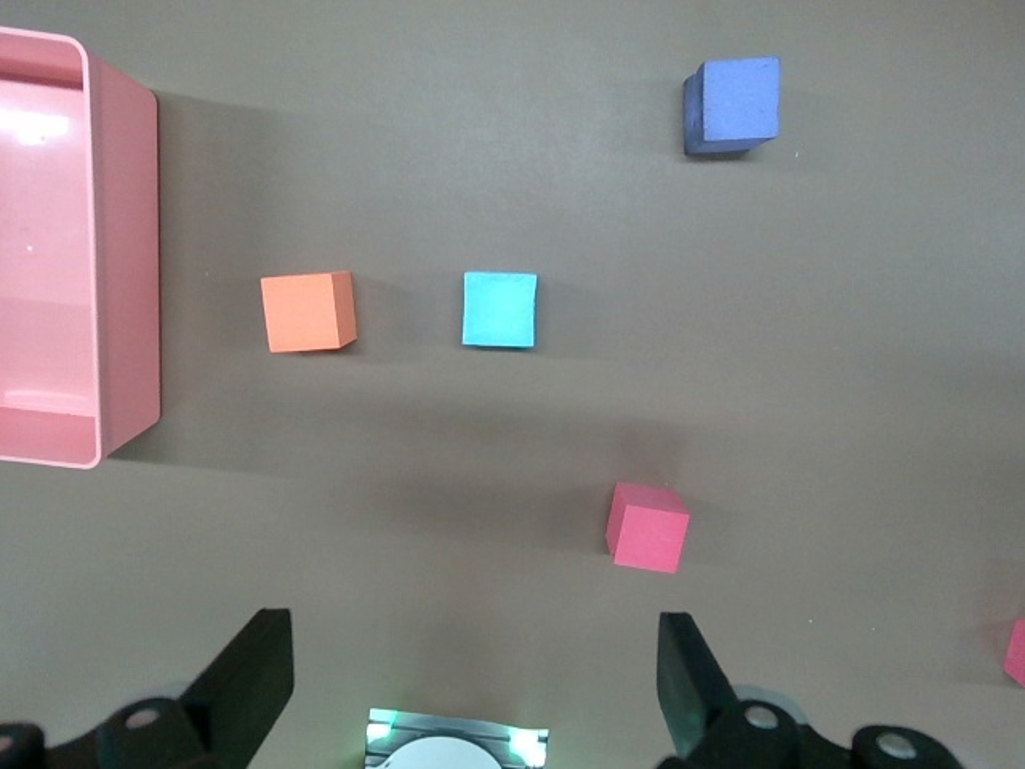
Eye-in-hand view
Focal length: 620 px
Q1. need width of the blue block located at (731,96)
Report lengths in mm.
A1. 74 mm

